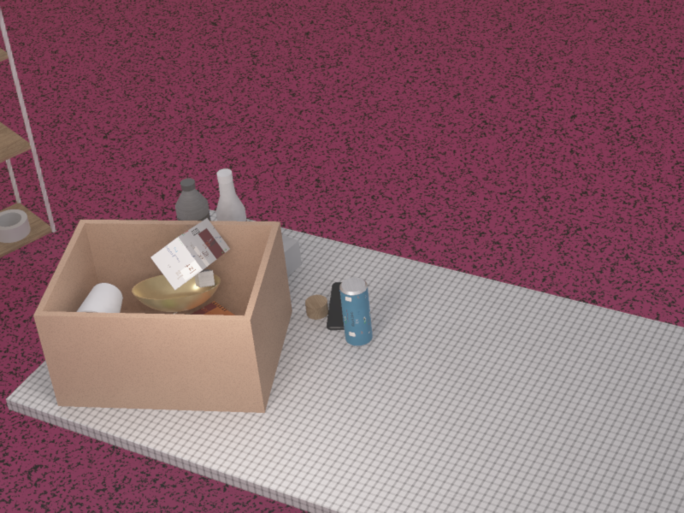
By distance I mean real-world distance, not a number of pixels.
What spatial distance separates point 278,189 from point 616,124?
1.110m

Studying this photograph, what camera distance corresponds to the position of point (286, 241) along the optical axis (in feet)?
10.046

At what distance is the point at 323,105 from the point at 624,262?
131.9 centimetres

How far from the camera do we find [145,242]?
2906 mm

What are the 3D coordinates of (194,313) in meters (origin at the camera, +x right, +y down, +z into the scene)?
(-0.282, 0.109, 2.836)

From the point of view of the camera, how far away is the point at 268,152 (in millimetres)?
4822

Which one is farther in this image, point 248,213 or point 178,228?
point 248,213

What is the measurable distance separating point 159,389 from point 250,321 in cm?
25.3

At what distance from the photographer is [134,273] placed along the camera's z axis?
2.957 metres

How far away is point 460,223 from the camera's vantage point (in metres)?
4.409

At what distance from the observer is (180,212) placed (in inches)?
120.57

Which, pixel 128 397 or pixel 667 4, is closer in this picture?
pixel 128 397

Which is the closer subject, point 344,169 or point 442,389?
point 442,389

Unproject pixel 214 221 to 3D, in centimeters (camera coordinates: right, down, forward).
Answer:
(-24.7, -6.7, 286.3)

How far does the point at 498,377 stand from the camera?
2760 millimetres

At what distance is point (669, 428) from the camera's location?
2.611 m

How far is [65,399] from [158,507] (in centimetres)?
85.4
